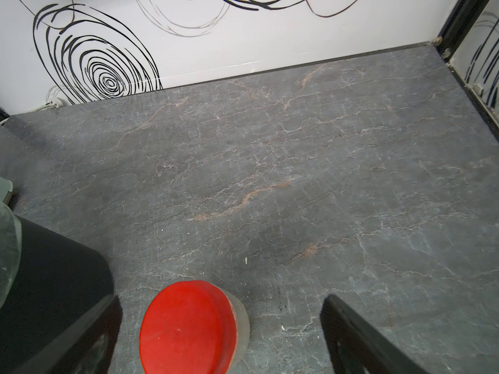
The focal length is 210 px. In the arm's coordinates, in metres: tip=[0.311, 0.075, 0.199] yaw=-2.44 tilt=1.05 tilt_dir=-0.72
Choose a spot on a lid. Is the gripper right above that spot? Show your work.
Lid: pixel (187, 326)
Going straight down, the gripper lands at: (262, 320)
Gap right in the image ≈ -0.041 m
Gap up in the image ≈ -0.008 m
Image right, in the arm's axes = (cos(yaw), sin(yaw)) = (cos(-2.44), sin(-2.44)) = (-0.764, -0.645)
Image up, in the arm's axes = (-sin(yaw), cos(yaw)) = (0.645, -0.764)
Move = gap right × image right + gap up × image up = -0.041 × (-0.764, -0.645) + (-0.008) × (0.645, -0.764) = (0.026, 0.033) m
Target = tip + move = (0.311, 0.075) + (0.026, 0.033) = (0.337, 0.108) m
Length of the move = √(0.026² + 0.033²) = 0.042 m
Lined up (within 0.02 m)? 0.042 ≥ 0.02, so no
